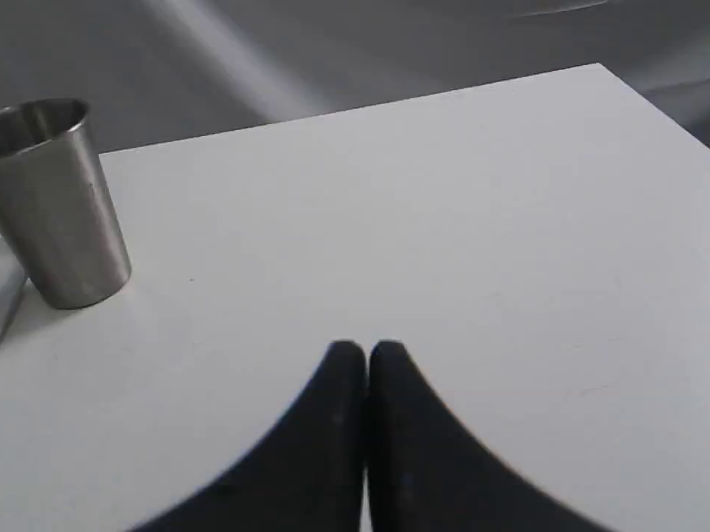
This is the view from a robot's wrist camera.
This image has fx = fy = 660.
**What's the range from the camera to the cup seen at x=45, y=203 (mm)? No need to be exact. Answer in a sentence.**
Along the camera's viewing axis, the cup seen at x=45, y=203 is 413 millimetres out.

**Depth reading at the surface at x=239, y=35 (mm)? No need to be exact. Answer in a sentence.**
From the viewpoint of this photo, the surface at x=239, y=35 is 1175 millimetres away.

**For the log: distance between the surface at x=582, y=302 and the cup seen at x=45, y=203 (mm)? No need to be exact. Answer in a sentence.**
The 3D distance between the surface at x=582, y=302 and the cup seen at x=45, y=203 comes to 334 millimetres.

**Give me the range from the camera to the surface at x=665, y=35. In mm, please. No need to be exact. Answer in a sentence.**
By my estimate, the surface at x=665, y=35 is 1317 millimetres from the camera.

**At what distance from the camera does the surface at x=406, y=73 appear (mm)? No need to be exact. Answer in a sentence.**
The camera is separated from the surface at x=406, y=73 by 1289 millimetres.

